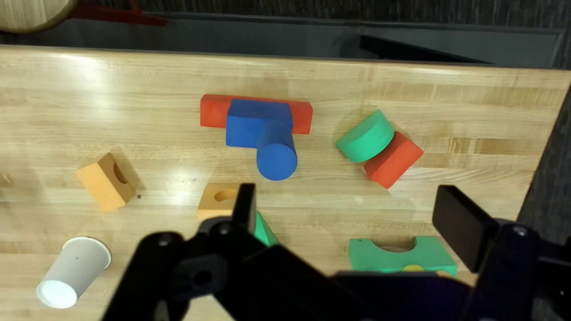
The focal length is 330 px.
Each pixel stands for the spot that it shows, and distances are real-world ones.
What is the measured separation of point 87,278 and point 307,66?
46.9cm

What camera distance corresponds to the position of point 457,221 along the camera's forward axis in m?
0.139

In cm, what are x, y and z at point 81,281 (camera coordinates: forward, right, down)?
(50.1, -31.2, 18.5)

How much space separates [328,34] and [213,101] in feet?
3.606

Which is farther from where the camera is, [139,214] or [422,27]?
[422,27]

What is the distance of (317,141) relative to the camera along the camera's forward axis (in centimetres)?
49.4

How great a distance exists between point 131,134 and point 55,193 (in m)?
0.167

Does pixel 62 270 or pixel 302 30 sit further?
pixel 302 30

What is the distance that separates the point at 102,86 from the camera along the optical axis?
451 mm

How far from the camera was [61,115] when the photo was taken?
0.466 m

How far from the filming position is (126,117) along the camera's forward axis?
470mm

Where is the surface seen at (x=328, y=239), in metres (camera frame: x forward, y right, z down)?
(0.570, 0.075, 0.138)

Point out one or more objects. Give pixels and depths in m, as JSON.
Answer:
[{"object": "green half-round", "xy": [366, 137], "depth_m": 0.450}, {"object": "blue block", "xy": [241, 129], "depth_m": 0.364}, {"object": "red bar", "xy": [214, 111], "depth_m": 0.423}, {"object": "upside-down white cup", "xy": [75, 273], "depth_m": 0.498}, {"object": "light-orange bridge block", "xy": [101, 183], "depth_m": 0.469}, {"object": "red block", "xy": [394, 161], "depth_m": 0.469}]

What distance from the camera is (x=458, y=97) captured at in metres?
0.472

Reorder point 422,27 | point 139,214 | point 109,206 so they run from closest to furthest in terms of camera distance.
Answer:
point 109,206
point 139,214
point 422,27

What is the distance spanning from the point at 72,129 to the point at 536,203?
85.60 inches

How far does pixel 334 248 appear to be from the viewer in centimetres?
57.7

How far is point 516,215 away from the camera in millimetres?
559
